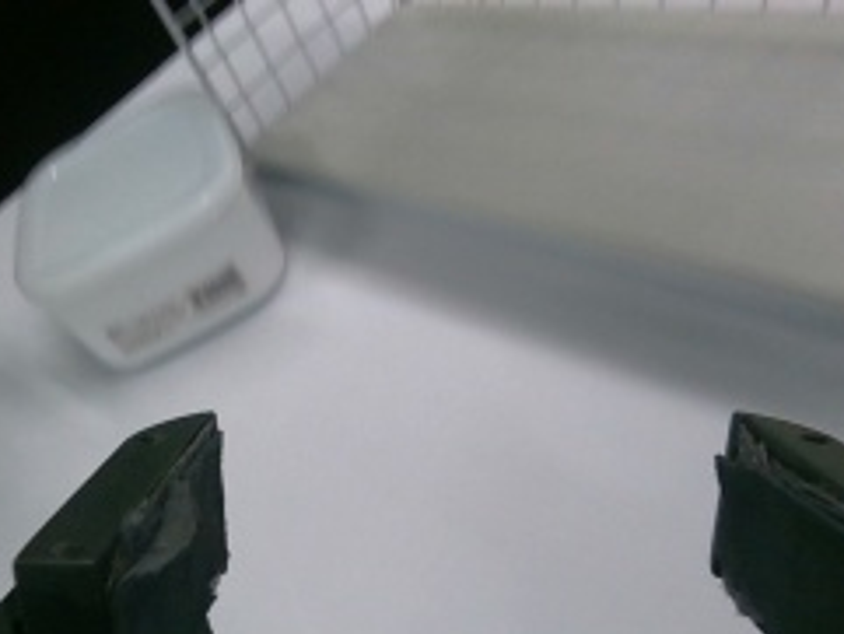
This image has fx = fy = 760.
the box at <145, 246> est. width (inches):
4.2
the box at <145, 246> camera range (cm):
31.9
